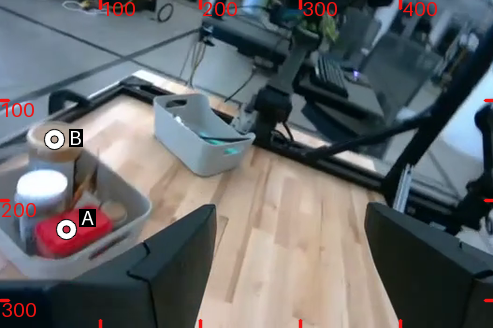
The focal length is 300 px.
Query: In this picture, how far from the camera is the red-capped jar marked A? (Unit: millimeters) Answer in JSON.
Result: {"estimate_mm": 320}
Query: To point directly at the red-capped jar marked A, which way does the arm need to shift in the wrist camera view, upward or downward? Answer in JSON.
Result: {"estimate": "down"}
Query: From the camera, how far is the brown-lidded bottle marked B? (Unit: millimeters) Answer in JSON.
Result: {"estimate_mm": 380}
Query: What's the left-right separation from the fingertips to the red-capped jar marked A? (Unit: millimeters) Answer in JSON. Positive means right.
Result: {"right_mm": -221}
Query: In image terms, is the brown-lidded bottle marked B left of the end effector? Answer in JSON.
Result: {"estimate": true}
